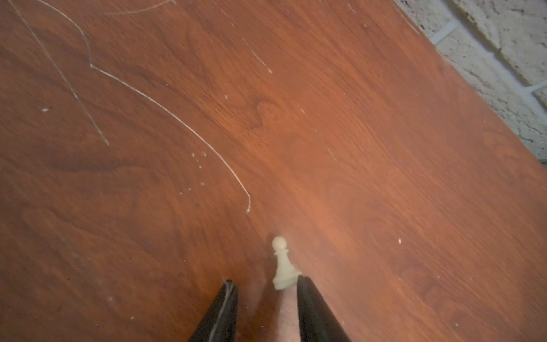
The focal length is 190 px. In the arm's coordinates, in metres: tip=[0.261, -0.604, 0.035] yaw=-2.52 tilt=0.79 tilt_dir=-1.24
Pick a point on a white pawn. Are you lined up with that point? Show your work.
White pawn: pixel (282, 264)
Going straight down, the gripper lands at: (265, 277)
Error right in the picture ≈ 0.008 m
Error up in the picture ≈ 0.006 m
Picture right, in the arm's axes = (cos(yaw), sin(yaw)) = (cos(-2.52), sin(-2.52)) = (-0.813, -0.582)
Picture up, in the arm's axes = (-sin(yaw), cos(yaw)) = (0.582, -0.813)
Move = error right * picture right + error up * picture up = 0.008 * (-0.813, -0.582) + 0.006 * (0.582, -0.813) = (-0.003, -0.010) m
Goal = tip + move = (0.261, -0.604) + (-0.003, -0.010) = (0.258, -0.614) m
Length of the move = sqrt((-0.003)^2 + (-0.010)^2) = 0.010 m
Lined up (within 0.02 m)? 0.010 < 0.02, so yes
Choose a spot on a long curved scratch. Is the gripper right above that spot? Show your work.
Long curved scratch: pixel (177, 118)
Going straight down, the gripper lands at: (265, 277)
Error right in the picture ≈ -0.053 m
Error up in the picture ≈ 0.082 m
Picture right, in the arm's axes = (cos(yaw), sin(yaw)) = (cos(-2.52), sin(-2.52)) = (-0.813, -0.582)
Picture up, in the arm's axes = (-sin(yaw), cos(yaw)) = (0.582, -0.813)
Move = error right * picture right + error up * picture up = -0.053 * (-0.813, -0.582) + 0.082 * (0.582, -0.813) = (0.091, -0.036) m
Goal = tip + move = (0.261, -0.604) + (0.091, -0.036) = (0.352, -0.640) m
Length of the move = sqrt(0.091^2 + (-0.036)^2) = 0.098 m
Lined up (within 0.02 m)? 0.098 >= 0.02, so no
